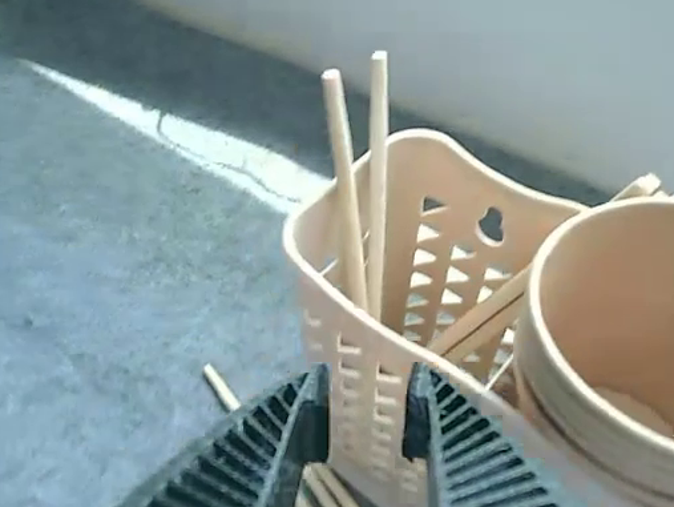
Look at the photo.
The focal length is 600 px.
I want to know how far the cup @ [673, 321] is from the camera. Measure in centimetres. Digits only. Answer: 17.1
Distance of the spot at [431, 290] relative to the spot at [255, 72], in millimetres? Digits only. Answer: 314
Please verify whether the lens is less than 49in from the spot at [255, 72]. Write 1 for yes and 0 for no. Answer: 1
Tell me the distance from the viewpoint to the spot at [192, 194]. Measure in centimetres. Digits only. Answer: 40.9
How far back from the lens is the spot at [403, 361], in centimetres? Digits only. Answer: 16.4
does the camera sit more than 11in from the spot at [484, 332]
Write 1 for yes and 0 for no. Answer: 0
